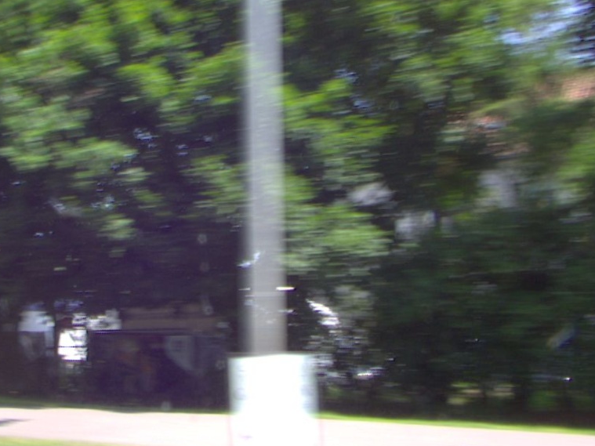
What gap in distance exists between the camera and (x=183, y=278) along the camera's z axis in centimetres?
1326

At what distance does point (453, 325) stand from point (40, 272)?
7812 millimetres

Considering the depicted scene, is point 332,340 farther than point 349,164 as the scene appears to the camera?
Yes

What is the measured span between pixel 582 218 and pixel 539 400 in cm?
467

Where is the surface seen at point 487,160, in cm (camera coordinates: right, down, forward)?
(337, -104, 1543)

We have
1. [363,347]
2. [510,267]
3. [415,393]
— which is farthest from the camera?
[415,393]

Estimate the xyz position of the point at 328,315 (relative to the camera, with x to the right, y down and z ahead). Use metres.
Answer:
(0.68, 2.06, 18.25)

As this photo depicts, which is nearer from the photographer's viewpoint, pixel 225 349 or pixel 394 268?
pixel 394 268

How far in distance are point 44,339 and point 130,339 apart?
3.09m

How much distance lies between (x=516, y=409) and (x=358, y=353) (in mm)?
3498

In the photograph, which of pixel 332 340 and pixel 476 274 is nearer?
pixel 476 274

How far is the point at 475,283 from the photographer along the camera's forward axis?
1621 centimetres

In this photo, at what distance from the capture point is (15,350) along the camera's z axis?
22.6m

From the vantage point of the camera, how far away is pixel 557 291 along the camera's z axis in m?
14.3

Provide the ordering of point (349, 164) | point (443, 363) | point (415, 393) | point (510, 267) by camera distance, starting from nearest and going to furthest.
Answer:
point (349, 164)
point (510, 267)
point (443, 363)
point (415, 393)

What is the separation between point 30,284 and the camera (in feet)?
47.2

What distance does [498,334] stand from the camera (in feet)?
49.5

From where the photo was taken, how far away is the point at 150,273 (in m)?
14.6

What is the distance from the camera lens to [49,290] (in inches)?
574

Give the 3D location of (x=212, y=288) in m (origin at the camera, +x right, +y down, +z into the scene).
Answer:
(-1.44, 1.05, 12.99)

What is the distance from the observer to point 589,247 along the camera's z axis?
1461 centimetres

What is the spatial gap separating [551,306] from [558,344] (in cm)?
83

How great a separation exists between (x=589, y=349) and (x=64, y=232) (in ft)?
30.6
